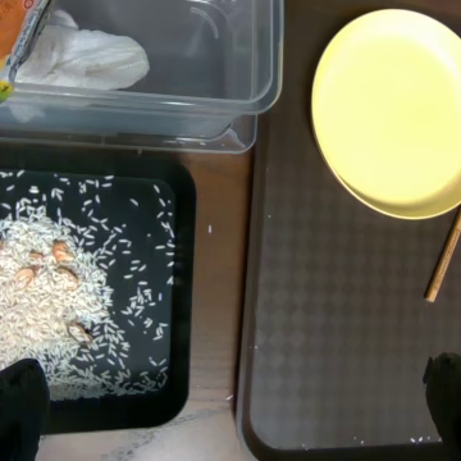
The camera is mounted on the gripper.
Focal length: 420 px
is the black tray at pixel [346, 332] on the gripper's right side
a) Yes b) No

a) Yes

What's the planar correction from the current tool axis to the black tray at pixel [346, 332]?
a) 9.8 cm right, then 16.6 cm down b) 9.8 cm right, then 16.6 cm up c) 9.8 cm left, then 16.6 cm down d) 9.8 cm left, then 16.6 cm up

a) 9.8 cm right, then 16.6 cm down

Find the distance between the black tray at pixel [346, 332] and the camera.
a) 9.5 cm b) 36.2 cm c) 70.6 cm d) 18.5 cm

b) 36.2 cm

